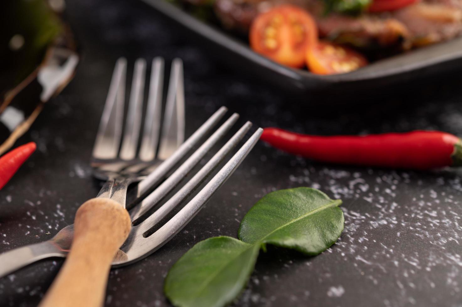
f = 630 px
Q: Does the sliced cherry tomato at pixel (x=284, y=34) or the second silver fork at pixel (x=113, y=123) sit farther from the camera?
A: The sliced cherry tomato.
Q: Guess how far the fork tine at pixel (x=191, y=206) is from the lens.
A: 0.172m.
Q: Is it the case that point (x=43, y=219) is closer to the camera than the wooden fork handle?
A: No.
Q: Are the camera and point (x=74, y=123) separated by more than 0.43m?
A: No.
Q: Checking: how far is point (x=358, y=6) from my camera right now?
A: 0.263m.
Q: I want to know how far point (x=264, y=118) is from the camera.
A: 0.250m.
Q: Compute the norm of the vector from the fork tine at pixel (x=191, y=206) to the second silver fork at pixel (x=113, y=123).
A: 0.066m.
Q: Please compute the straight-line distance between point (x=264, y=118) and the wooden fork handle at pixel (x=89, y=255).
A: 0.117m.
